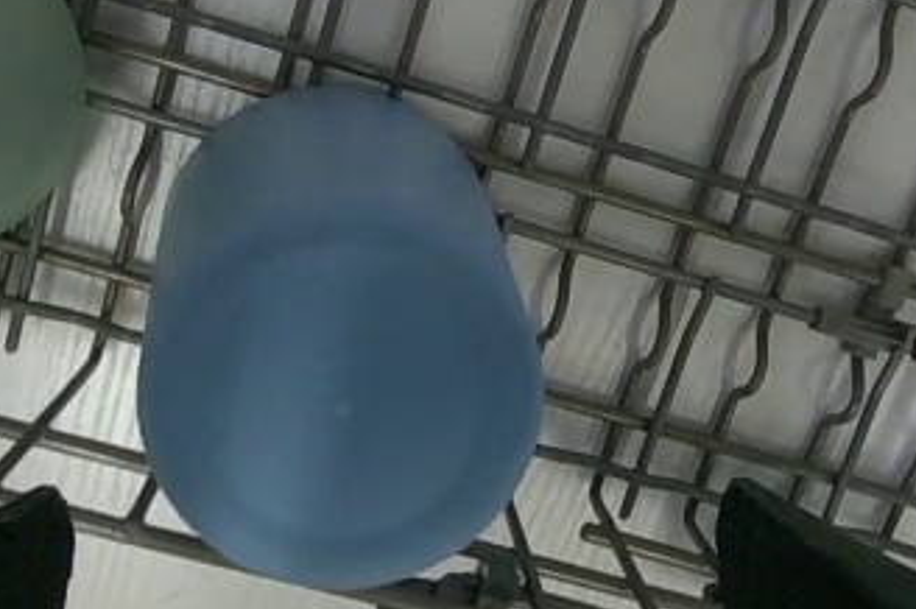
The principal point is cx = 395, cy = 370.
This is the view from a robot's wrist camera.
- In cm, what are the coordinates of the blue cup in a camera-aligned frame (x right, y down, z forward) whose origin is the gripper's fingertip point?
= (-0.7, -1.7, 1.0)
